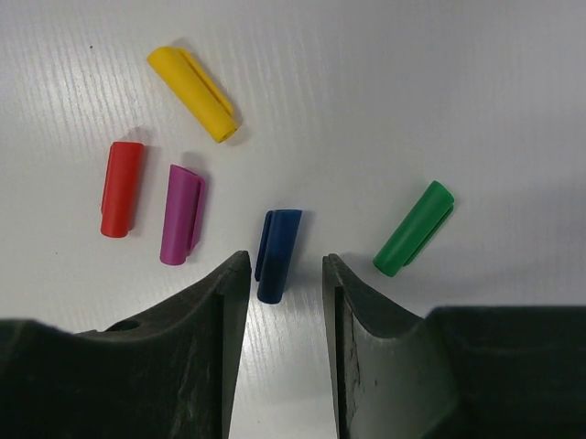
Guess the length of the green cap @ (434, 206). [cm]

4.1 centimeters

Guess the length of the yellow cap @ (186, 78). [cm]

4.2 centimeters

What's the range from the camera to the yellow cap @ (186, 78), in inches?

5.4 inches

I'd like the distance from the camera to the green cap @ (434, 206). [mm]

140 millimeters

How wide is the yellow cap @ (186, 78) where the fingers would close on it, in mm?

14 millimeters

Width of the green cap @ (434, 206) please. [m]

0.013 meters

